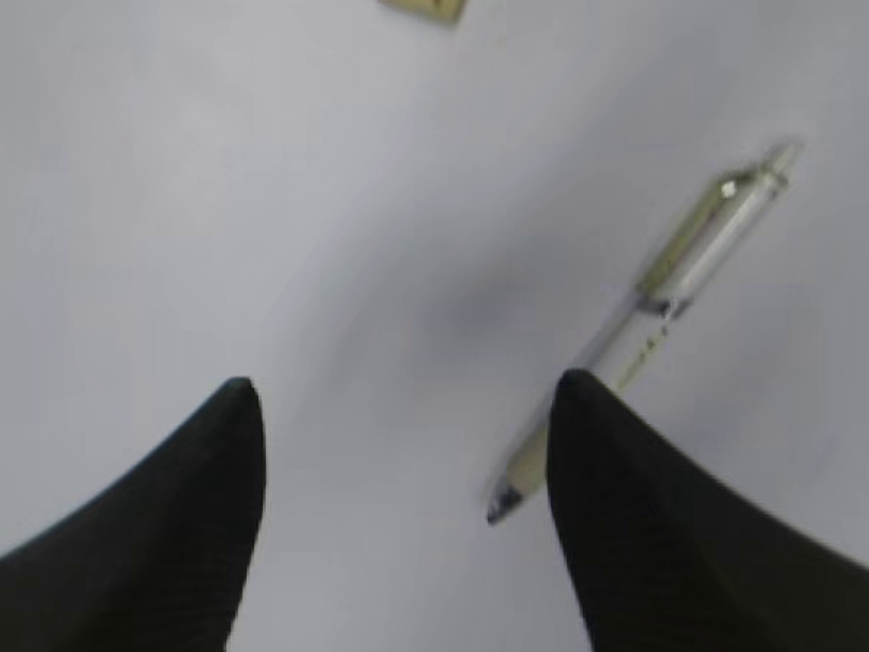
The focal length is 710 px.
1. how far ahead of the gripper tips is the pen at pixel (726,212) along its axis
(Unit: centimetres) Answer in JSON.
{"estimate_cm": 8.5}
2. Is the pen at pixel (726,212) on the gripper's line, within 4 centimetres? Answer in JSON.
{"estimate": false}
